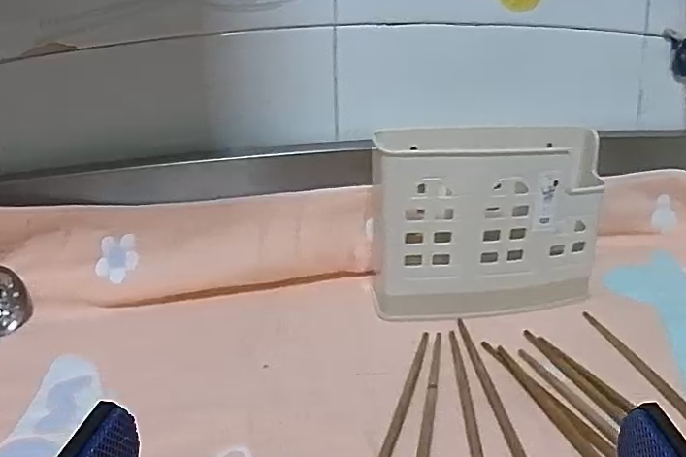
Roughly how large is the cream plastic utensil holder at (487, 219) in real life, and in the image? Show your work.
Physical size ≈ 15.6 cm
Edge pixels: (486, 128), (490, 314)
Size in pixels = sqrt((490 - 486)^2 + (314 - 128)^2) = 186 px
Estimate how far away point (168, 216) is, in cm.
50.6
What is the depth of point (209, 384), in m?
0.405
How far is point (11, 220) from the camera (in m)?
0.464
